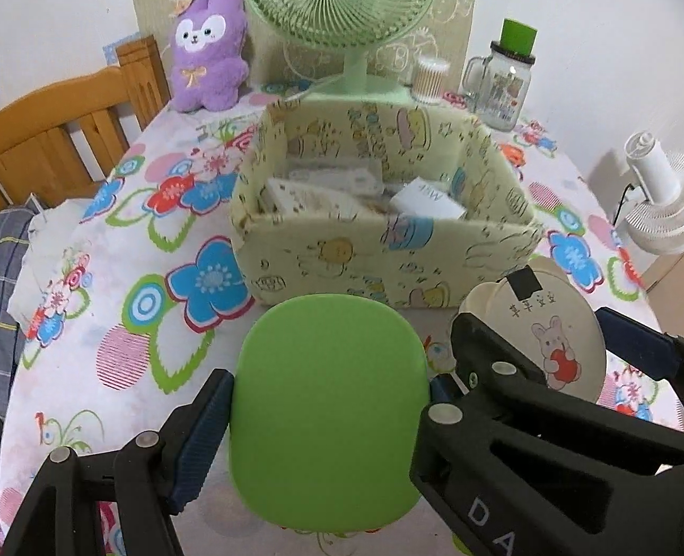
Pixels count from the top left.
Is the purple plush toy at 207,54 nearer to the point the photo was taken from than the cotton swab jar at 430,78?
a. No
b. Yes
b
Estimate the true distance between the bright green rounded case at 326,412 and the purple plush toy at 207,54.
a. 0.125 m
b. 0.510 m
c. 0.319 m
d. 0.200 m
b
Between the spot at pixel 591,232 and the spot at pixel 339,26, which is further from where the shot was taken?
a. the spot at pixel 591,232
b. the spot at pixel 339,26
a
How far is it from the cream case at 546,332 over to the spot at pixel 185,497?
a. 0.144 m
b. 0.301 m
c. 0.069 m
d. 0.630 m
a
